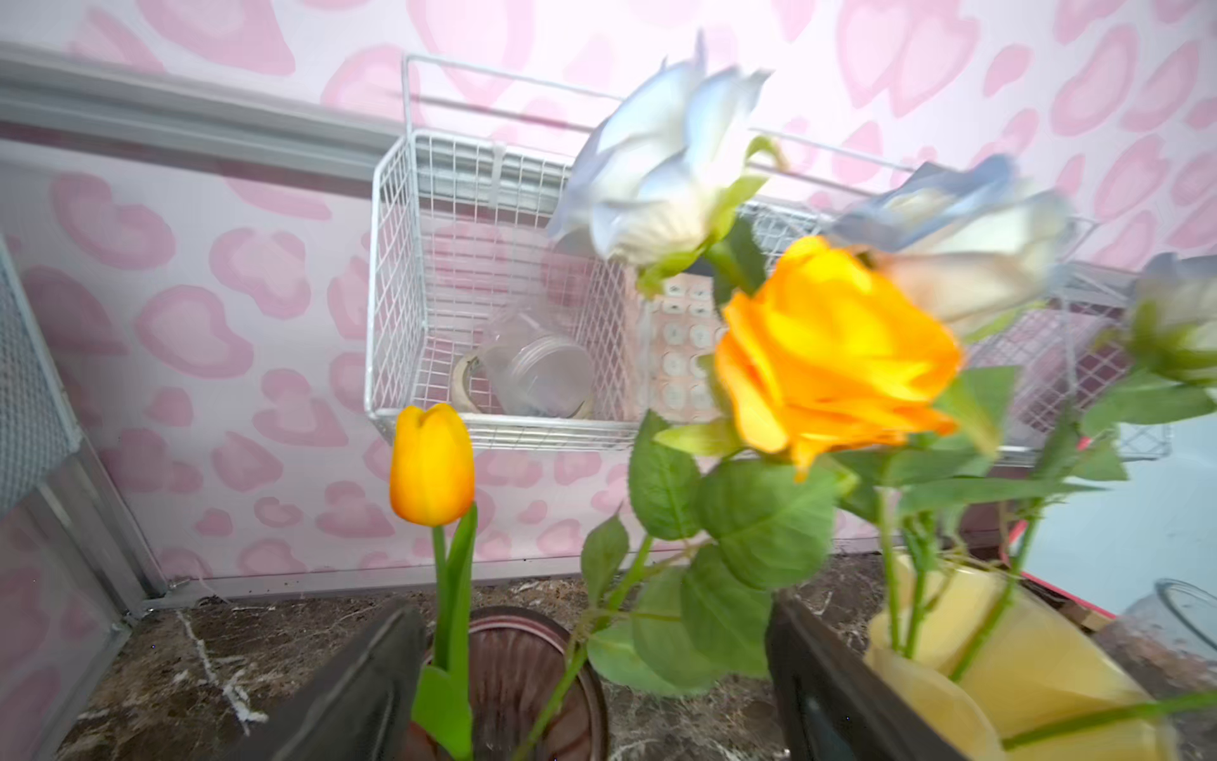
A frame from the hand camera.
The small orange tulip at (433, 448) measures 2.9 centimeters across.
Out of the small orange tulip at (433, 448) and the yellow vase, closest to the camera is the small orange tulip.
